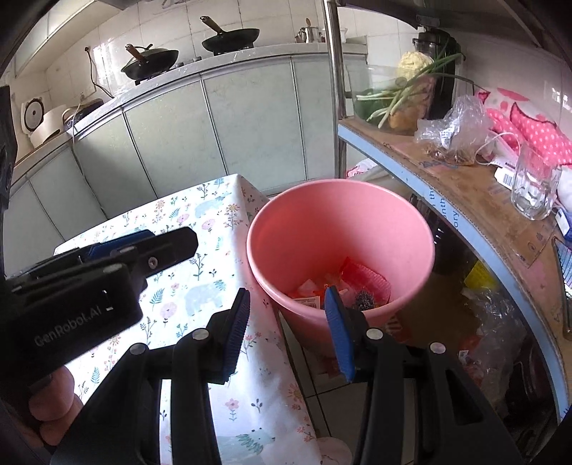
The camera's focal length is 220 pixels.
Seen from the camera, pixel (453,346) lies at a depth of 0.391 metres.
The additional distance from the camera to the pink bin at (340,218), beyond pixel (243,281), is 0.131 metres.
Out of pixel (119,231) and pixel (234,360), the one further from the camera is pixel (119,231).
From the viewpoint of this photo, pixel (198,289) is 0.227 metres away.
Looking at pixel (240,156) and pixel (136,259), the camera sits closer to pixel (136,259).
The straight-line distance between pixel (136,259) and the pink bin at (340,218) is 0.313 metres.
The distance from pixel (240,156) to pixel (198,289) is 0.885 metres.
